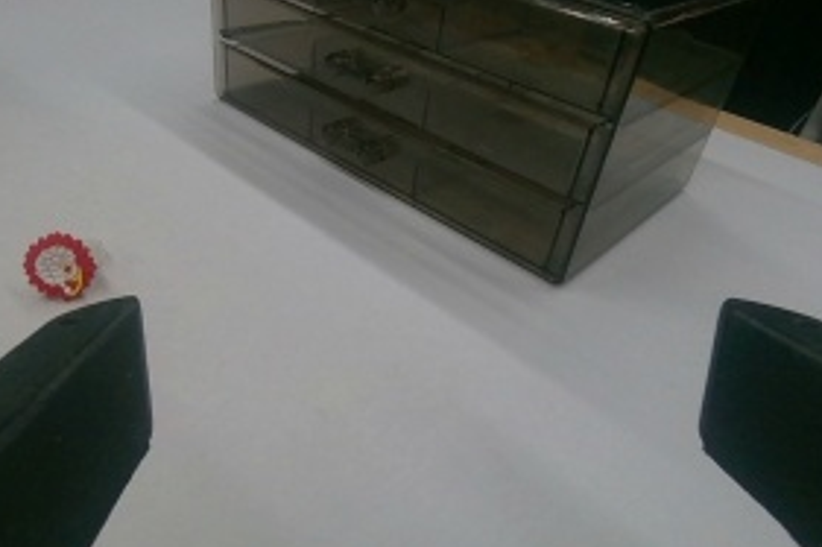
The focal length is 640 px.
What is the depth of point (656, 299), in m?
0.252
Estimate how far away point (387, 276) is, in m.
0.252
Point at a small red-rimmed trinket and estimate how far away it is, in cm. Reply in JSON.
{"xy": [59, 261], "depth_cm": 22.0}
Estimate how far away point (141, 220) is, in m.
0.269
